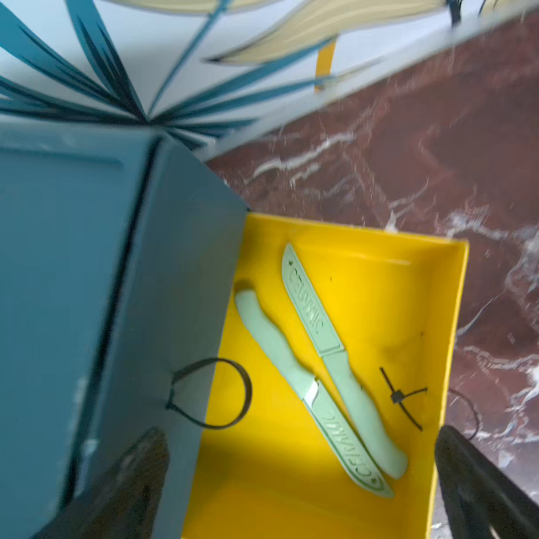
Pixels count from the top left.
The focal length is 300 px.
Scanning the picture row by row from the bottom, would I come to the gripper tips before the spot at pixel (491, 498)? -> No.
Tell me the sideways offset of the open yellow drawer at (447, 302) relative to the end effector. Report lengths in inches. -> My estimate is 3.2 inches to the right.
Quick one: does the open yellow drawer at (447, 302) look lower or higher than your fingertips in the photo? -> In the photo, the open yellow drawer at (447, 302) appears higher than the fingertips.
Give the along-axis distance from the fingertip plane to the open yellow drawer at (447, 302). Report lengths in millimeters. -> Something like 80 millimeters.
